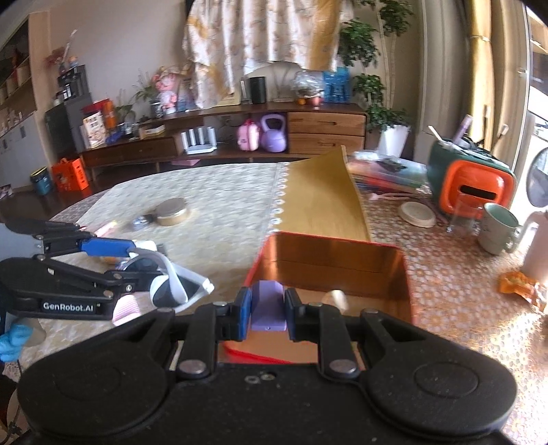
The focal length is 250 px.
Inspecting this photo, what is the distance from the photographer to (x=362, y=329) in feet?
0.27

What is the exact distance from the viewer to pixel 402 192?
0.52m

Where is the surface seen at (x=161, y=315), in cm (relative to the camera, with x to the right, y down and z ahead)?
(-3.8, 2.9, 8.2)

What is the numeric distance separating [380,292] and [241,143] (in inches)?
61.90

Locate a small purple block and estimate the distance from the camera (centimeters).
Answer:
[267, 310], 12.5 centimeters

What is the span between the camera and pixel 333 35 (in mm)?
1260

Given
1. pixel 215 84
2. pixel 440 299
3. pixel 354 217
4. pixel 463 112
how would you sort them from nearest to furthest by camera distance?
pixel 440 299
pixel 354 217
pixel 463 112
pixel 215 84

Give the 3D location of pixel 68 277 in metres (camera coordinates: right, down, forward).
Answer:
(-0.129, 0.028, 0.125)

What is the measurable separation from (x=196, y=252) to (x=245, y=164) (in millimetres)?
375

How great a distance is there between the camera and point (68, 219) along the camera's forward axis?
56.6 cm

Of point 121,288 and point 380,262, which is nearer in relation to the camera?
point 121,288

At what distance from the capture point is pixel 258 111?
1.56 m

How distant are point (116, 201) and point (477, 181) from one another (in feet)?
2.81

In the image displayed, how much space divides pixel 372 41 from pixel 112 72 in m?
2.21

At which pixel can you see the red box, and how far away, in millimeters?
[334,260], 344 millimeters

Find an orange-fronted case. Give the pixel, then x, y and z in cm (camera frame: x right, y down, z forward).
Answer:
(476,188), at (41.2, -9.0, 37.7)

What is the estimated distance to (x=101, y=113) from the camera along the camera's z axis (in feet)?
6.09

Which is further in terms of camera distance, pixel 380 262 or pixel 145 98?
pixel 145 98

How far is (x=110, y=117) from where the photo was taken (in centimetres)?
190.7

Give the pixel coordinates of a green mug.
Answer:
[498,228]

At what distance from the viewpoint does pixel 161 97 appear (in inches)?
67.64
